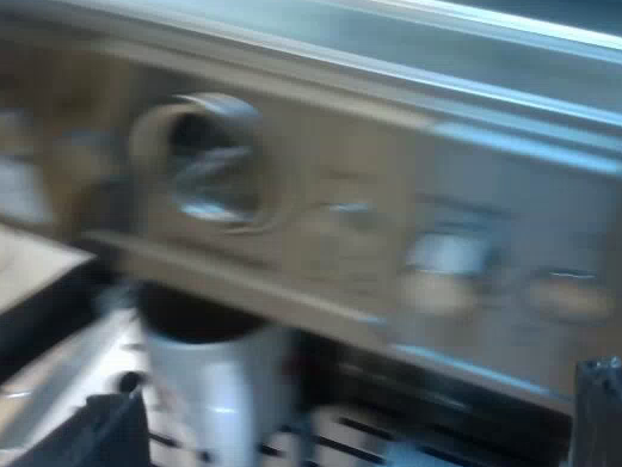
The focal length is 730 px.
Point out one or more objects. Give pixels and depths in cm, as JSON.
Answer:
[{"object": "mug", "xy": [214, 406], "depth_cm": 36.0}, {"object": "pressure gauge", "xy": [214, 161], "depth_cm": 21.1}]

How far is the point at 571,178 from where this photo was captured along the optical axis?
0.546ft

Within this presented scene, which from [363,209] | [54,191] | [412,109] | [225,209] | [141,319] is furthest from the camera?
[141,319]

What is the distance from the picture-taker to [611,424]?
0.094m

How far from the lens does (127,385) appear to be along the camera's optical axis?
0.431 m

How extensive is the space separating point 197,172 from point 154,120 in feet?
0.063

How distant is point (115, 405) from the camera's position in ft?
0.359

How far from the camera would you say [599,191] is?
165mm

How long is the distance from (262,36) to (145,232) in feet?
0.278

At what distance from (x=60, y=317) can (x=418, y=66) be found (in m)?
0.183

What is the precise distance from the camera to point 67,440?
0.099m

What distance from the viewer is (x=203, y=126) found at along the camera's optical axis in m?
0.202

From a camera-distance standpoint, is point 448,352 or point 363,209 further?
point 448,352

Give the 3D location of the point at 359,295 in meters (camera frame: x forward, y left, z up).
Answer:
(0.221, -0.015, -0.019)

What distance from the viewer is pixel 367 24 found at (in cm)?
19.0

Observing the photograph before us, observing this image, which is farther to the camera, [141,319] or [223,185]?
[141,319]

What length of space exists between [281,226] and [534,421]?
0.828ft

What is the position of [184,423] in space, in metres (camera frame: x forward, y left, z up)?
(0.379, 0.065, -0.099)
